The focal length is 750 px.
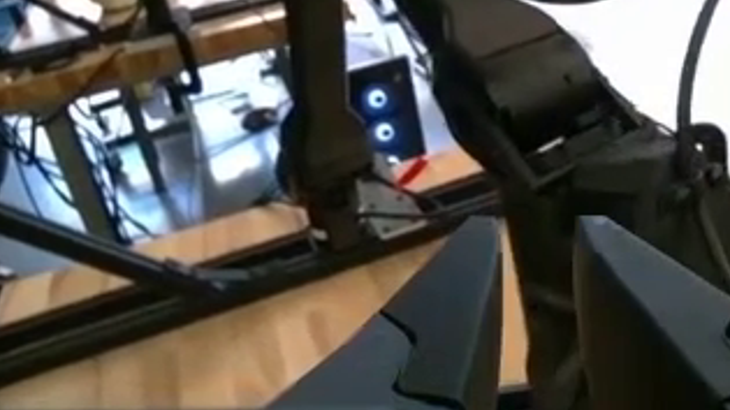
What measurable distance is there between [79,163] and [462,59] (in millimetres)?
1550

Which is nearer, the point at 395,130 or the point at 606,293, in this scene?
the point at 606,293

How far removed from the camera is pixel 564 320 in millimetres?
364

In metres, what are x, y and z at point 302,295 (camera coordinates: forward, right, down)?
(0.759, -0.057, 0.085)

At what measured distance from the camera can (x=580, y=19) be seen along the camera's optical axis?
3.67 m

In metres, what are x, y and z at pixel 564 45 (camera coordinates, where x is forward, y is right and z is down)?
(0.374, 0.103, -0.082)

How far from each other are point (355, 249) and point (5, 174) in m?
1.37

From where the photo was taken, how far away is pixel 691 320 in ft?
0.23

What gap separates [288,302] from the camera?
2.469 feet

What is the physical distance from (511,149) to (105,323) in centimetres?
53.2

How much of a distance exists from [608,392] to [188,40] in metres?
1.65

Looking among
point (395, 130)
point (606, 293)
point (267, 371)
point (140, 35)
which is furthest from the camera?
point (395, 130)

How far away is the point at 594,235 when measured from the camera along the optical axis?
0.10m

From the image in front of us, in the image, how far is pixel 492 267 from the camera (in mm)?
88

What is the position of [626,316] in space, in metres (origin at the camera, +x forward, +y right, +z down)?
(0.078, 0.027, 0.012)

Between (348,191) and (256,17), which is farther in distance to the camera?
(256,17)

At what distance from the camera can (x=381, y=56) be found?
252.9cm

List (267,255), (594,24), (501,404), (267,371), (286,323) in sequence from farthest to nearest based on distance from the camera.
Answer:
(594,24)
(267,255)
(286,323)
(267,371)
(501,404)

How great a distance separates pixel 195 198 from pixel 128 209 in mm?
226

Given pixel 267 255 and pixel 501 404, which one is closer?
pixel 501 404

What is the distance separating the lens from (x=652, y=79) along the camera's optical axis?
2.88 m

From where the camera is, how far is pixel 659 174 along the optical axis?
0.987 feet

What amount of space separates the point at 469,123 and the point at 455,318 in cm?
30.1
